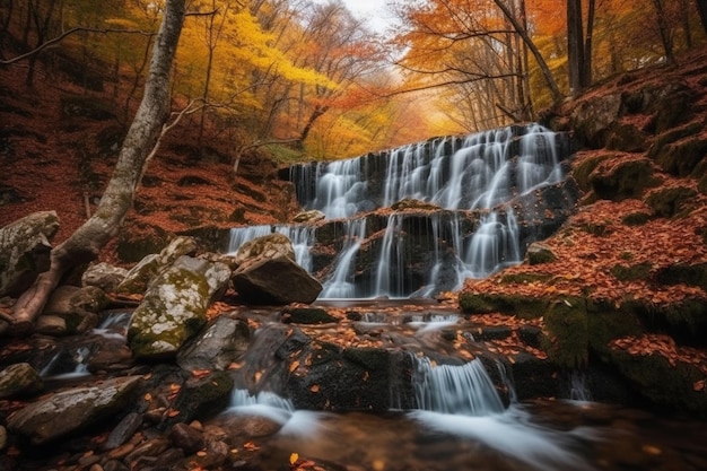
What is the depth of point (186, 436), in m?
3.254
